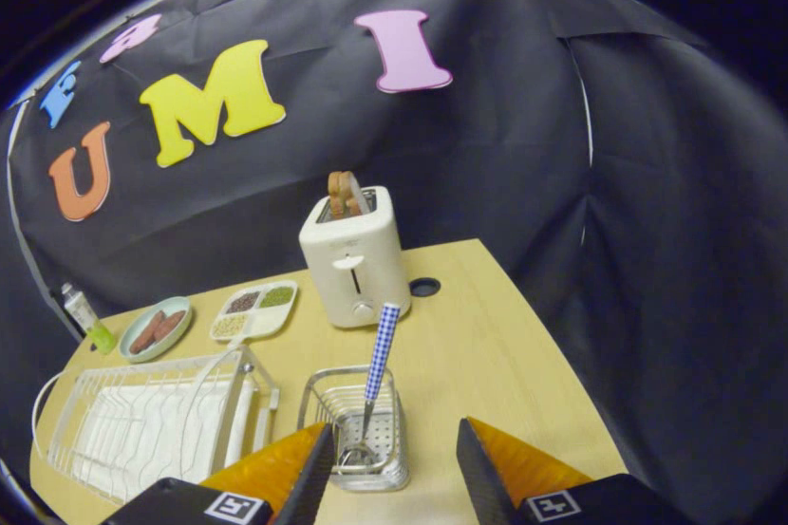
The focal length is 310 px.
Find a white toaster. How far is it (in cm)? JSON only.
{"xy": [352, 244], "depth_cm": 34.1}
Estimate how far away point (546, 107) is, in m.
0.505
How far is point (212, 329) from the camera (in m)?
0.463
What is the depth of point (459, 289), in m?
0.463
